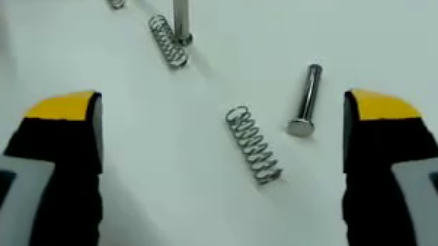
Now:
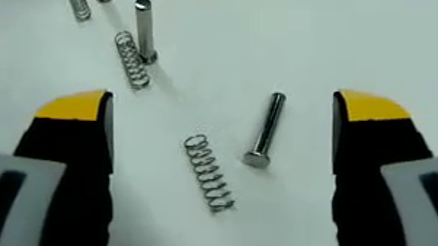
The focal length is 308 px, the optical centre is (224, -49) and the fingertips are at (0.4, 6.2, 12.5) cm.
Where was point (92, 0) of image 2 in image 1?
out of view
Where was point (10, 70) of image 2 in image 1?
[36, 62]
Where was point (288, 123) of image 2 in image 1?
[326, 92]
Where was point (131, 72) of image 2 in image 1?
[168, 53]
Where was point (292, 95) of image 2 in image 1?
[326, 67]
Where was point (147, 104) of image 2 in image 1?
[185, 82]
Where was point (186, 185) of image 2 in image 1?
[229, 159]
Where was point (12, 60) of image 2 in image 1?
[37, 53]
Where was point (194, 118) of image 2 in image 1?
[231, 94]
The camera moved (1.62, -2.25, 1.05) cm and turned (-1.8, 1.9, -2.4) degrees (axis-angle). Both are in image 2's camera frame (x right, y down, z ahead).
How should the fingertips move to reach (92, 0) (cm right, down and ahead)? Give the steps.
Match in image 1: out of view, so can't triangulate
Estimated depth ~ 28.6 cm
Right of the camera ~ -13.2 cm
Down from the camera ~ 4.9 cm
Offset = (right, down, depth) - fingertips = (-13.2, 4.9, 28.6) - (0.4, 6.2, 12.5) = (-13.6, -1.3, 16.1) cm
Between the fingers? no
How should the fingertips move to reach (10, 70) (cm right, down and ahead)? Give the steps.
Match in image 1: (36, 62)
Lens distortion: too large to triangulate
Estimated depth ~ 19.0 cm
Right of the camera ~ -17.1 cm
Down from the camera ~ 9.6 cm
Offset = (right, down, depth) - fingertips = (-17.1, 9.6, 19.0) - (0.4, 6.2, 12.5) = (-17.5, 3.4, 6.5) cm
Between the fingers? no
